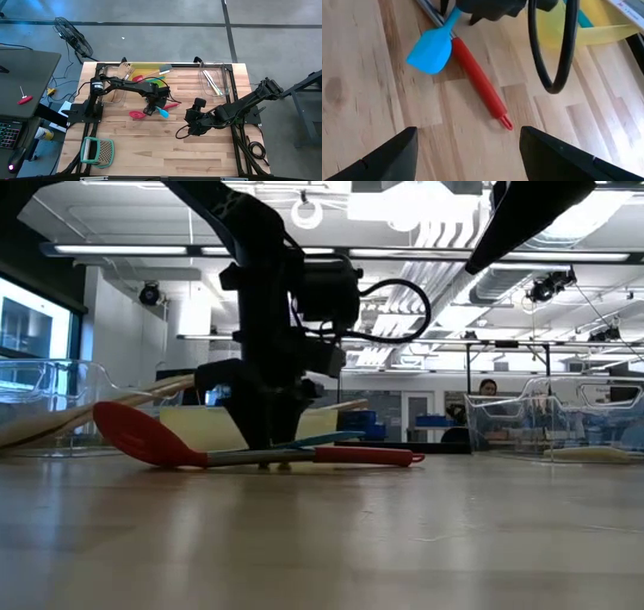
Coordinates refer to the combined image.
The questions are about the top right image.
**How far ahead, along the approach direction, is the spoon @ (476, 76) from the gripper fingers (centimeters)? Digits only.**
20.0

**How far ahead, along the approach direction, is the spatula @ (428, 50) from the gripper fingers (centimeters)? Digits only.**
17.9

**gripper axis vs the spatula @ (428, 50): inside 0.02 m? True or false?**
False.

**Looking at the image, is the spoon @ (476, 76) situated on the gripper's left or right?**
right

